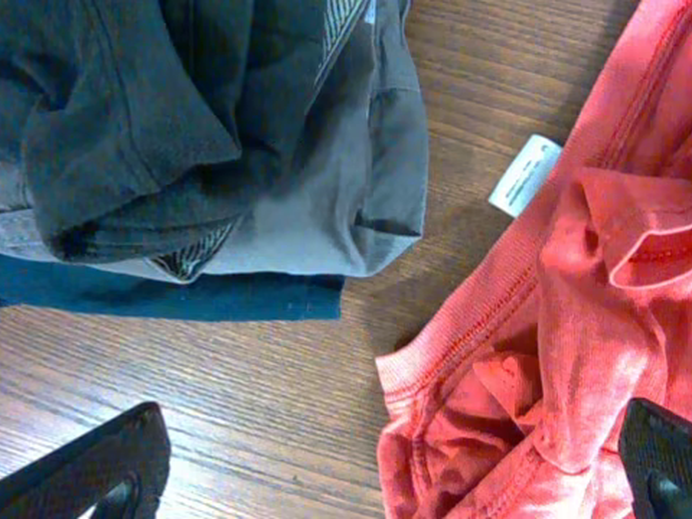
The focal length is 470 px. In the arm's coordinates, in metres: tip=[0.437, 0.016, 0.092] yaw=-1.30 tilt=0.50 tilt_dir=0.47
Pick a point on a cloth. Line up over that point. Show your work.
Cloth: pixel (661, 290)
Going straight down, the gripper lands at: (418, 355)
Offset right in the picture: about 0.079 m
Offset up in the picture: about 0.028 m
Picture right, in the arm's axes = (cos(yaw), sin(yaw)) = (cos(-1.30), sin(-1.30)) = (0.267, -0.964)
Picture up, in the arm's axes = (-sin(yaw), cos(yaw)) = (0.964, 0.267)
Move = offset right * picture right + offset up * picture up = 0.079 * (0.267, -0.964) + 0.028 * (0.964, 0.267) = (0.048, -0.069) m
Target = tip + move = (0.437, 0.016) + (0.048, -0.069) = (0.485, -0.053) m
Distance to move = sqrt(0.048^2 + (-0.069)^2) = 0.084 m
Already lined up (within 0.02 m)? 0.084 >= 0.02, so no
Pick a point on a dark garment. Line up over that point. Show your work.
Dark garment: pixel (16, 281)
Going straight down, the gripper lands at: (418, 355)
Offset right in the picture: about -0.163 m
Offset up in the picture: about 0.027 m
Picture right, in the arm's axes = (cos(yaw), sin(yaw)) = (cos(-1.30), sin(-1.30)) = (0.267, -0.964)
Picture up, in the arm's axes = (-sin(yaw), cos(yaw)) = (0.964, 0.267)
Move = offset right * picture right + offset up * picture up = -0.163 * (0.267, -0.964) + 0.027 * (0.964, 0.267) = (-0.017, 0.164) m
Target = tip + move = (0.437, 0.016) + (-0.017, 0.164) = (0.420, 0.180) m
Distance to move = sqrt((-0.017)^2 + 0.164^2) = 0.165 m
Already lined up (within 0.02 m)? 0.165 >= 0.02, so no
